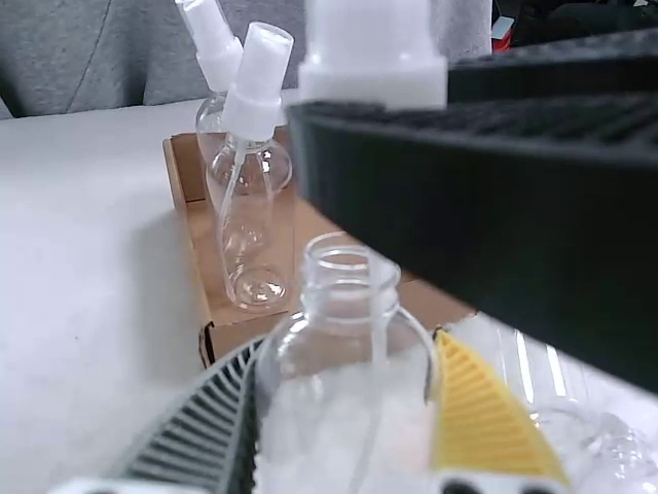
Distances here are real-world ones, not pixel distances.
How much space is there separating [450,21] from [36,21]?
35.6 cm

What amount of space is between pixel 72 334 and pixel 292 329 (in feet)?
0.626

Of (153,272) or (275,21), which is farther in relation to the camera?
(275,21)

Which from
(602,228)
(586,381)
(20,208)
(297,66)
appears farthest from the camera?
(297,66)

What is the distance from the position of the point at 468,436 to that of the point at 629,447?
0.185 m

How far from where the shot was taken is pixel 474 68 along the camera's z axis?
0.094m

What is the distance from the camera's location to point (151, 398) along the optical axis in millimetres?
220

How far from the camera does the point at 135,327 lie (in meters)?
0.247

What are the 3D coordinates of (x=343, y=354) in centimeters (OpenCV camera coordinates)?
(0.3, 2.2, 9.6)

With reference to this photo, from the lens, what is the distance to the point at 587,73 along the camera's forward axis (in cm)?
8.1

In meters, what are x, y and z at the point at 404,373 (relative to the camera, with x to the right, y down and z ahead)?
(0.016, 0.026, 0.098)

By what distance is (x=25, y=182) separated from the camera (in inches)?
12.72

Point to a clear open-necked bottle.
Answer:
(348,340)

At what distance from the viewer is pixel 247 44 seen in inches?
6.86

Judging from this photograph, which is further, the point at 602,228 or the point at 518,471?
the point at 518,471

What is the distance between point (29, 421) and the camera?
20.9 centimetres

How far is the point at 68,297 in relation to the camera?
258mm

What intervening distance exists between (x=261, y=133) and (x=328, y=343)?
0.119 meters
